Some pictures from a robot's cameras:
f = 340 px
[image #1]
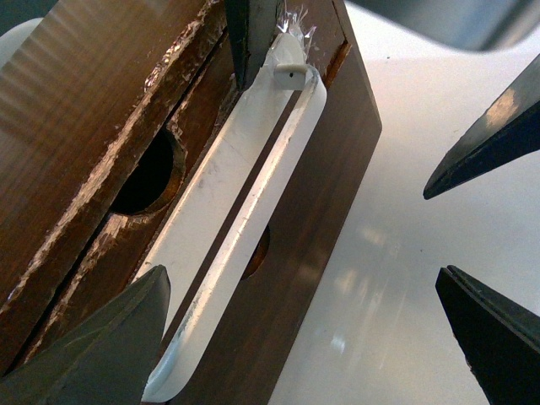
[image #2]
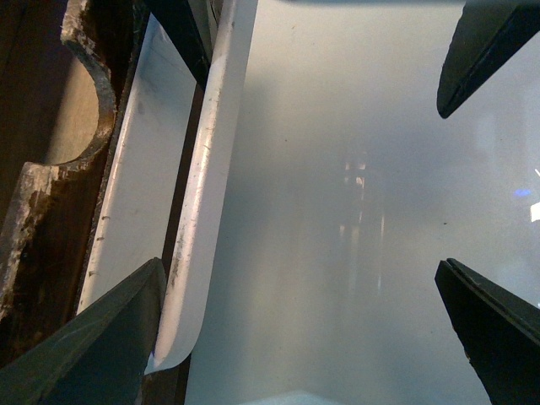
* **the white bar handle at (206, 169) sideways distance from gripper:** left 2.6 cm
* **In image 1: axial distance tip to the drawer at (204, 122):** 7.4 cm
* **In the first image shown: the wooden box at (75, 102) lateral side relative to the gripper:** left
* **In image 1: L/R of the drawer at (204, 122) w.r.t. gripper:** left
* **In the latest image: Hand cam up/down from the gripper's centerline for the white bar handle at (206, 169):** up
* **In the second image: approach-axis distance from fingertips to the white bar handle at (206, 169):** 1.0 cm
